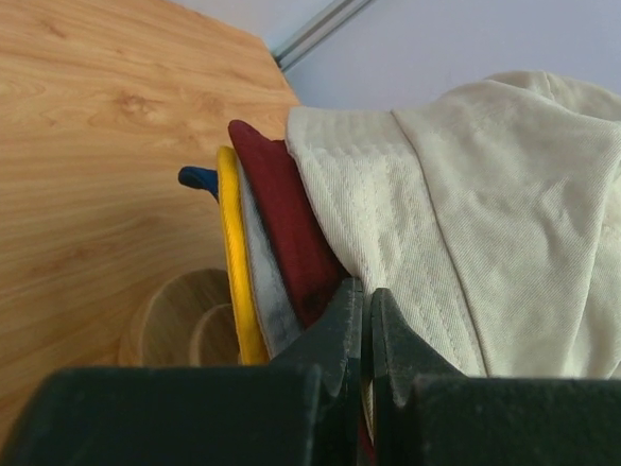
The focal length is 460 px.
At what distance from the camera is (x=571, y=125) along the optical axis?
0.176 m

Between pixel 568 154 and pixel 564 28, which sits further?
pixel 564 28

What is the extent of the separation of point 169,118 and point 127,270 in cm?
17.3

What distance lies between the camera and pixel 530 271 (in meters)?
0.158

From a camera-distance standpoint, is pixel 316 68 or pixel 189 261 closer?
pixel 189 261

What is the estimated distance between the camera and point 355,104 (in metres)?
0.777

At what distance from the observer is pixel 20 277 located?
9.80 inches

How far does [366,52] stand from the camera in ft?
2.466

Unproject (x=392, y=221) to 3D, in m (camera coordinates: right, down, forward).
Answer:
(0.029, -0.004, 0.160)

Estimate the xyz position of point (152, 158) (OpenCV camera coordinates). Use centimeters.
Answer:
(-12.2, -5.8, 37.6)

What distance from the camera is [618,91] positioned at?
0.614 m

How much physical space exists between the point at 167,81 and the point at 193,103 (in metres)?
0.031

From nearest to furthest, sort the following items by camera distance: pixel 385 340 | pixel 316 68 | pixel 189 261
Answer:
pixel 385 340
pixel 189 261
pixel 316 68

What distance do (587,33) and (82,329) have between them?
720 mm

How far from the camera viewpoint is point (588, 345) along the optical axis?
0.173 m

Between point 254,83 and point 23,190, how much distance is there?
388 millimetres

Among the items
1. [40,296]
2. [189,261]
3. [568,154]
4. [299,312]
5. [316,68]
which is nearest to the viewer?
[299,312]

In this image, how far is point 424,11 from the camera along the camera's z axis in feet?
2.306

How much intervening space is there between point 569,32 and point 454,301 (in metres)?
0.660

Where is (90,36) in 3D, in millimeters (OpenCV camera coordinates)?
(-175, -158, 393)

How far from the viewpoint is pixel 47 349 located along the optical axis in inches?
9.42

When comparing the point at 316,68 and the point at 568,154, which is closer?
the point at 568,154

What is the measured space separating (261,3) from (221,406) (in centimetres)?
68.8
